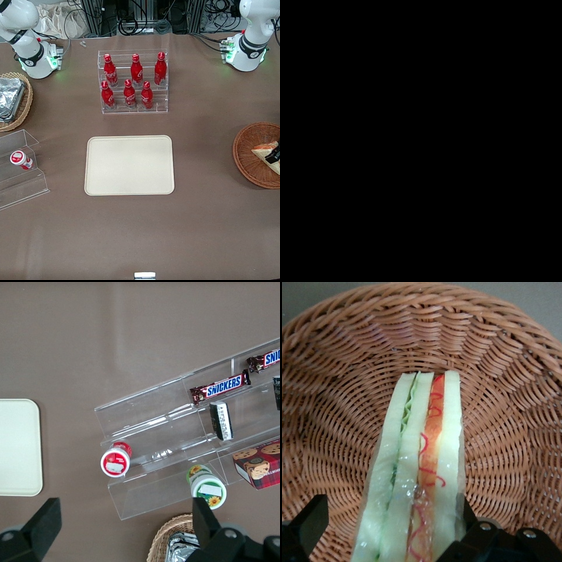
<question>Find the depth of the round wicker basket at (309,411). Round it.</question>
<answer>0.20 metres</answer>
<question>Depth to the surface at (505,380), please. Round it.</question>
<answer>0.18 metres</answer>
<question>what depth is the surface at (432,339) at
Round it.</question>
<answer>0.18 metres</answer>
<question>I'd like the distance from the camera to the surface at (292,340). Round it.</question>
<answer>0.15 metres</answer>
<question>What's the depth of the surface at (312,470) in this frame? Round it.</question>
<answer>0.22 metres</answer>
<question>Is the surface at (494,339) more in the foreground than the surface at (368,533)? Write 1 for yes and 0 for no.</question>
<answer>0</answer>
<question>How far from the surface at (368,533) is the round wicker basket at (309,411)? Round it.</question>
<answer>0.14 metres</answer>
<question>Depth of the surface at (385,485) from the viewer? Round it.</question>
<answer>0.13 metres</answer>
